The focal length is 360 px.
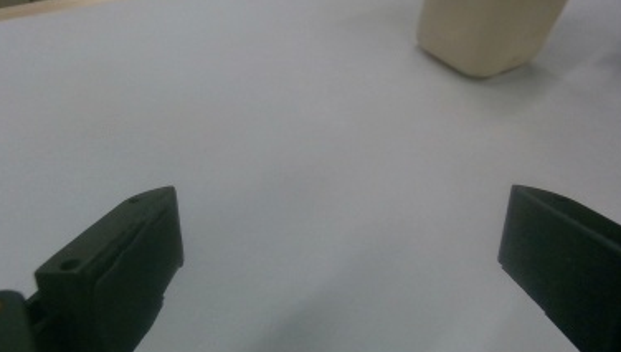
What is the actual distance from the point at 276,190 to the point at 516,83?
215mm

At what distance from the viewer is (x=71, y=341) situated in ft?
0.20

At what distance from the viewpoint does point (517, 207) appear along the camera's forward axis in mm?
89

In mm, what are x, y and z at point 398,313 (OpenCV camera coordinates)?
(38, 59, 154)

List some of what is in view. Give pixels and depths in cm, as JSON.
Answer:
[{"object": "cup", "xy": [491, 22], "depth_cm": 24.4}]

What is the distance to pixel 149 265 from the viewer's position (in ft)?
0.25

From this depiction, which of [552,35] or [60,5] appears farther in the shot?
[60,5]

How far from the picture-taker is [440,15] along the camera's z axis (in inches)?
10.69

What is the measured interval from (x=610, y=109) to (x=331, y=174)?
219 mm

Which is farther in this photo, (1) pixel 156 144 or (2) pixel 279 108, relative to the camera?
(2) pixel 279 108

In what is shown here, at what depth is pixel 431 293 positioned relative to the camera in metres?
0.16

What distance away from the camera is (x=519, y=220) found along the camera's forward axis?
0.290ft

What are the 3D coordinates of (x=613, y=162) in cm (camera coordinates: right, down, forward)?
(18.9, -0.8, 22.4)

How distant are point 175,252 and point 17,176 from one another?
0.566 ft

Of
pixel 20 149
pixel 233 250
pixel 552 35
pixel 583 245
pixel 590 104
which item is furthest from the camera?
pixel 552 35

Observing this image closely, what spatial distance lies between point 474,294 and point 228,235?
0.12 metres

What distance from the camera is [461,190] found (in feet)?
0.67

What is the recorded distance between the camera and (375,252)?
174mm
